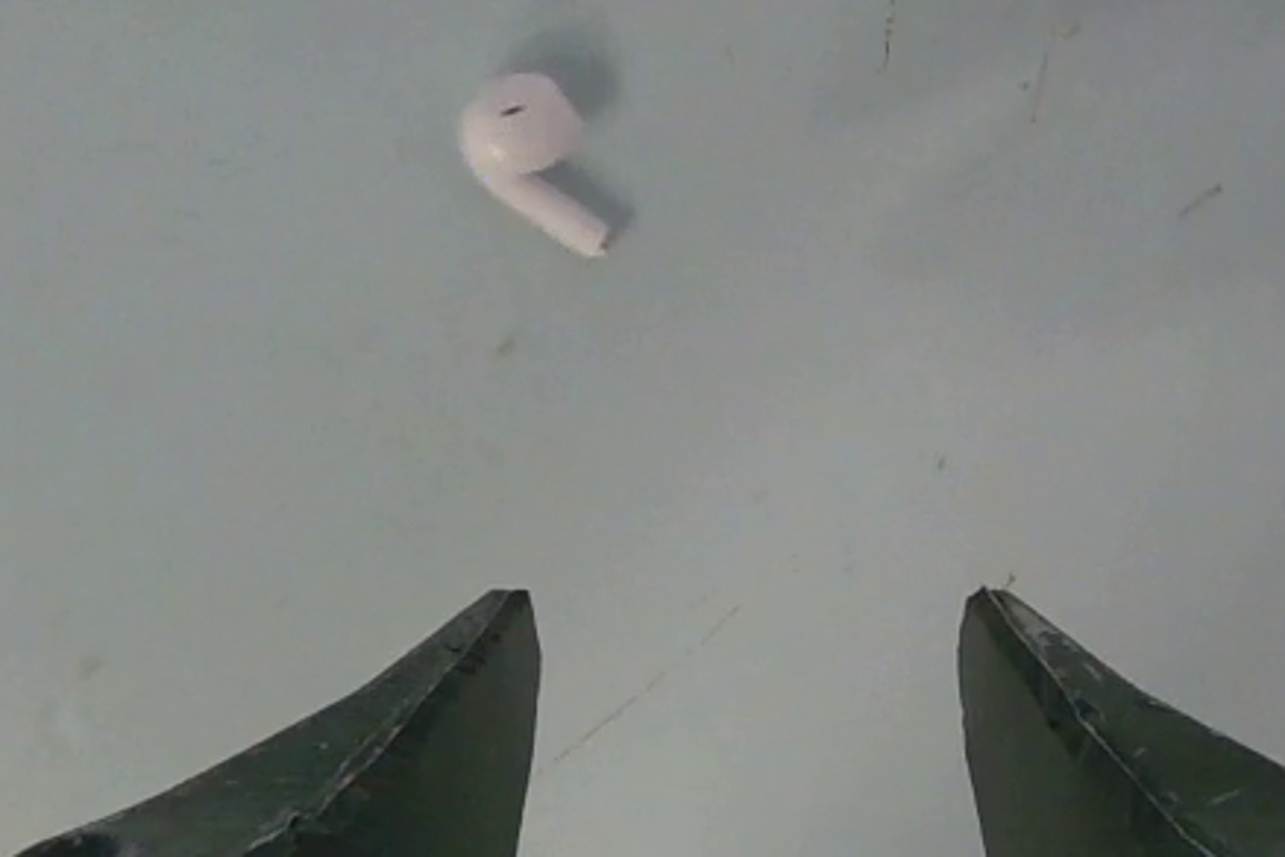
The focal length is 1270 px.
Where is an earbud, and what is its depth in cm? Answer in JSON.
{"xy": [520, 127], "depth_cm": 19.6}
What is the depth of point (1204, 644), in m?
0.262
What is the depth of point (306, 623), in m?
0.219
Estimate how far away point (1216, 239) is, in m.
0.232
